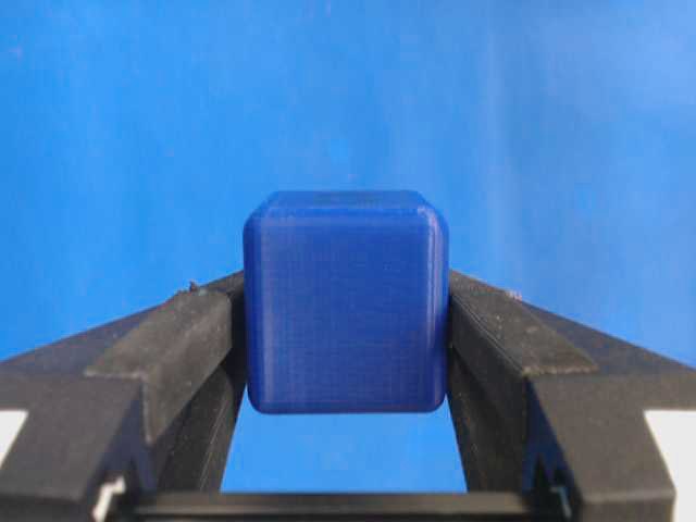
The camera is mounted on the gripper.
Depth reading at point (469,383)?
Approx. 135mm

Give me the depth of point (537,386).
Approx. 90mm

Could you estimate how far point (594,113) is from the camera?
Approx. 372mm

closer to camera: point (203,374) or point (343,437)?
Point (203,374)

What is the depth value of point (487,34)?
Approx. 366mm

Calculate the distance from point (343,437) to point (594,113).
Approx. 222mm

